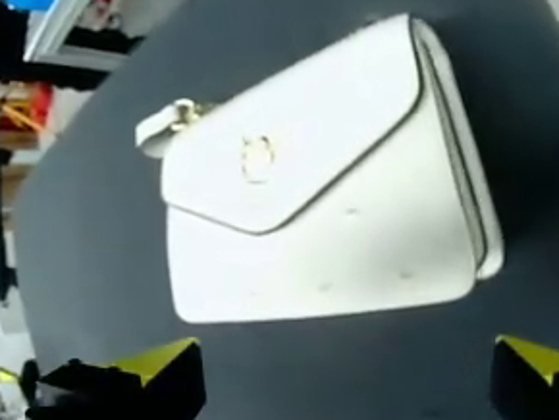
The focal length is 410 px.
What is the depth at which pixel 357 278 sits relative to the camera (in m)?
0.176

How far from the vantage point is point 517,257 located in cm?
18.2

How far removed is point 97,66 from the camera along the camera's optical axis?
104.9 cm

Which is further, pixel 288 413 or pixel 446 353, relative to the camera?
pixel 288 413

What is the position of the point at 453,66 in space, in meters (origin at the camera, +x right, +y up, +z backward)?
(0.093, 0.079, -0.198)

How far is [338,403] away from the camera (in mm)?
263

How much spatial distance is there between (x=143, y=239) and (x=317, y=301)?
278 mm

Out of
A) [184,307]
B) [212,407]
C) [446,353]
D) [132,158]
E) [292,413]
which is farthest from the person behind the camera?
[132,158]

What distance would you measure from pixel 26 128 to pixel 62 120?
0.846 m

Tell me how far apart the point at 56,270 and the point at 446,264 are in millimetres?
695

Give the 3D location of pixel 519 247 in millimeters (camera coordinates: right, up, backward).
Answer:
(120, -20, -181)

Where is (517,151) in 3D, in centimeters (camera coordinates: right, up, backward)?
(11.8, 2.9, -17.9)

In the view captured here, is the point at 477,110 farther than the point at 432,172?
Yes

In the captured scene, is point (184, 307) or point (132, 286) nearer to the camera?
point (184, 307)

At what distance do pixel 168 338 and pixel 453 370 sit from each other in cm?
29.2

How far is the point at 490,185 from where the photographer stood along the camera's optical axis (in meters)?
0.190

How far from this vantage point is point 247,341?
1.048ft

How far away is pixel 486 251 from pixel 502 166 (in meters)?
0.052

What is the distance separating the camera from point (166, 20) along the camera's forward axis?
383mm

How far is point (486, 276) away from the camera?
0.613 ft

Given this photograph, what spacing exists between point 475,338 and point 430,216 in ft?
0.311

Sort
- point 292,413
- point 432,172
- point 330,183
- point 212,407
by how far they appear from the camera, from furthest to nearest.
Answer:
point 212,407
point 292,413
point 330,183
point 432,172

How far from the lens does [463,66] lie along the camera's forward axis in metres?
0.194
